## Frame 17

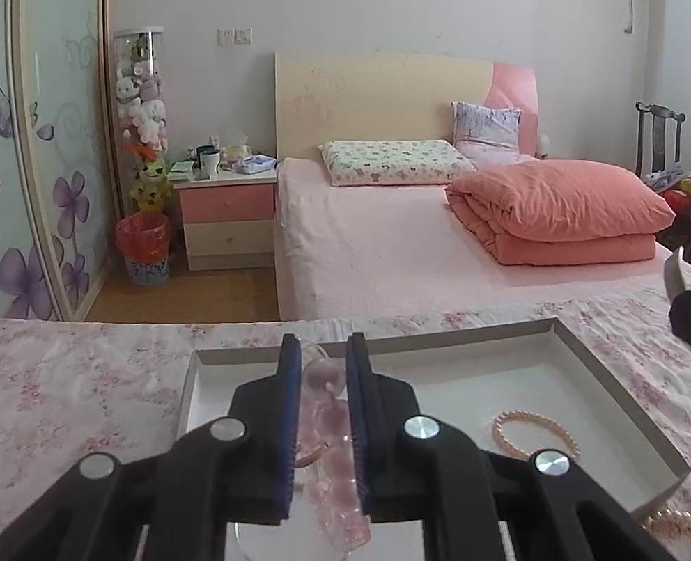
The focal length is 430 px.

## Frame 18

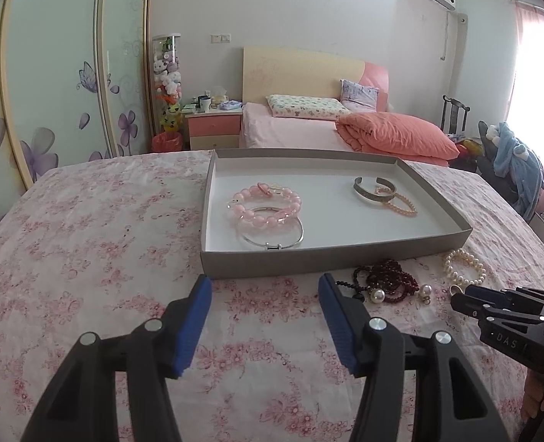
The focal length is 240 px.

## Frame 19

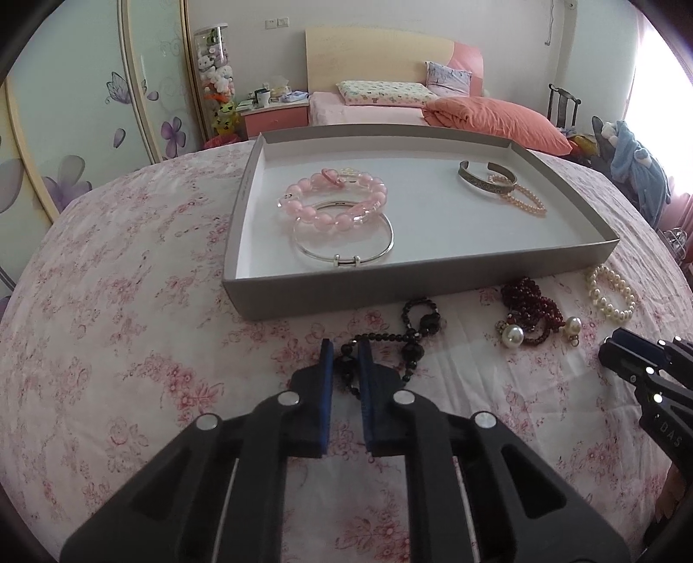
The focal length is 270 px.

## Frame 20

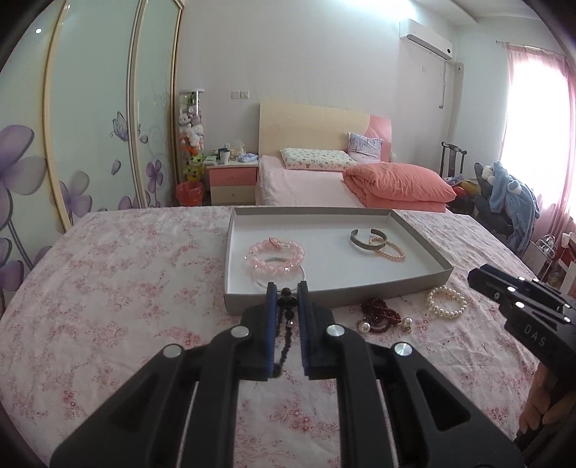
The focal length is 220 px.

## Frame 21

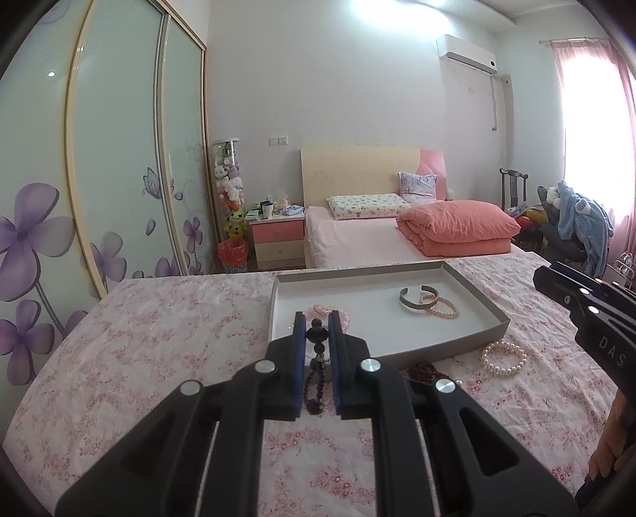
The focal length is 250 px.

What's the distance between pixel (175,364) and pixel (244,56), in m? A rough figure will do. 2.5 m
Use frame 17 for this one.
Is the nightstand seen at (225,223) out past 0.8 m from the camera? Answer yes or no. yes
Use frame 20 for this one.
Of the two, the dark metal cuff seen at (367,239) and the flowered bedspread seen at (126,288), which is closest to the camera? the flowered bedspread
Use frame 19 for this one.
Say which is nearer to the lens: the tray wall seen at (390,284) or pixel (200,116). the tray wall seen at (390,284)
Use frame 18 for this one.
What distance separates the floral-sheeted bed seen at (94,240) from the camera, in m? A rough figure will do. 0.2 m
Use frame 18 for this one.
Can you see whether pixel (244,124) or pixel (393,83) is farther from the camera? pixel (393,83)
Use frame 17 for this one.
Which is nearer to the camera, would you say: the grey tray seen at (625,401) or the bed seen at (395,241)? the grey tray
